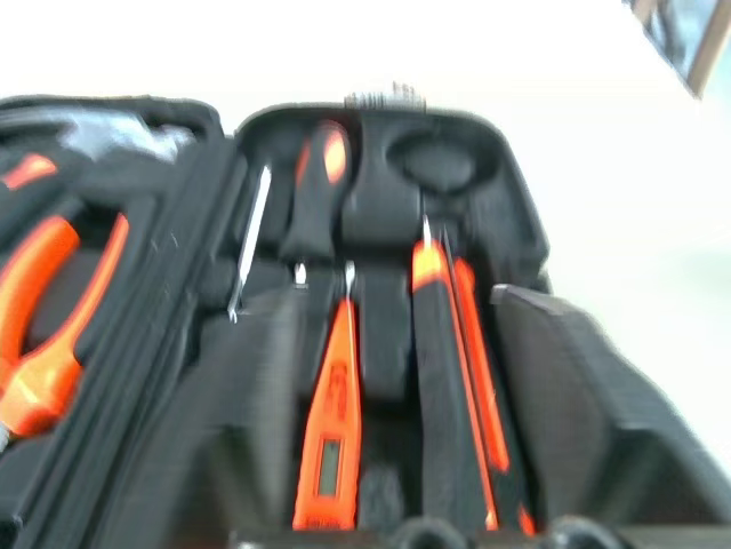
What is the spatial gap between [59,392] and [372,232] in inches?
4.42

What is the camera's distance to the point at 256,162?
196 millimetres

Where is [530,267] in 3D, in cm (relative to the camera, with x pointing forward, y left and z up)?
(19.2, -7.1, 0.4)

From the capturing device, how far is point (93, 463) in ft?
0.372

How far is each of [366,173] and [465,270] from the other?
0.060 metres

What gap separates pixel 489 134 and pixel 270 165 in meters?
0.097

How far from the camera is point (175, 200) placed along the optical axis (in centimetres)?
17.4

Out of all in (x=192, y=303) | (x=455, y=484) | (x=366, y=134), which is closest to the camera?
(x=455, y=484)

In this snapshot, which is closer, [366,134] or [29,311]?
[29,311]

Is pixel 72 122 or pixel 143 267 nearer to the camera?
pixel 143 267

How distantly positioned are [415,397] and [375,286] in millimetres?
51

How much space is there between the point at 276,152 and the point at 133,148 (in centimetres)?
6.6

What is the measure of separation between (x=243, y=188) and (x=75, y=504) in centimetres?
12.1

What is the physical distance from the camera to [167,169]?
7.38 inches

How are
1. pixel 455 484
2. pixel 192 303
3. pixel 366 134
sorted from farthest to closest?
pixel 366 134 > pixel 192 303 > pixel 455 484

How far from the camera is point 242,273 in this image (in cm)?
16.7

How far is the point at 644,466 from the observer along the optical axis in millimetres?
85

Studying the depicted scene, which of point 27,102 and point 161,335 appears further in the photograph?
point 27,102

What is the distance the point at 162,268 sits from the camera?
0.501 ft

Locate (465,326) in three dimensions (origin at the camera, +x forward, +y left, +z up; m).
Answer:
(0.137, -0.031, -0.015)

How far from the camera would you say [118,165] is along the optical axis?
0.191 meters

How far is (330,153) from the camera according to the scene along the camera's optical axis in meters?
0.195

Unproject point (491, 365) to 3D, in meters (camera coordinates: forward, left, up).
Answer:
(0.136, -0.038, -0.027)
